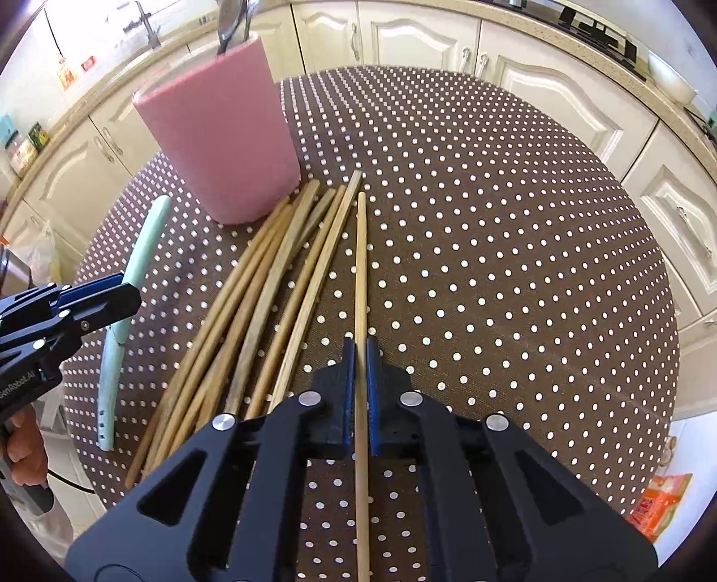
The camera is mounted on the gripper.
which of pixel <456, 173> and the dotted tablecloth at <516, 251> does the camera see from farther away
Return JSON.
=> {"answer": "pixel <456, 173>"}
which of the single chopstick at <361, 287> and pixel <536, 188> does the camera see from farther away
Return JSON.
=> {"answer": "pixel <536, 188>"}
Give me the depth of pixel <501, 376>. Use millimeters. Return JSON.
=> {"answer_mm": 114}
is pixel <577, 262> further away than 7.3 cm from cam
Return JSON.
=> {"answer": true}
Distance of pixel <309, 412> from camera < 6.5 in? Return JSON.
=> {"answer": true}
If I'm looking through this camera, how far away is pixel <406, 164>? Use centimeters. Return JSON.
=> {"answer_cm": 18}
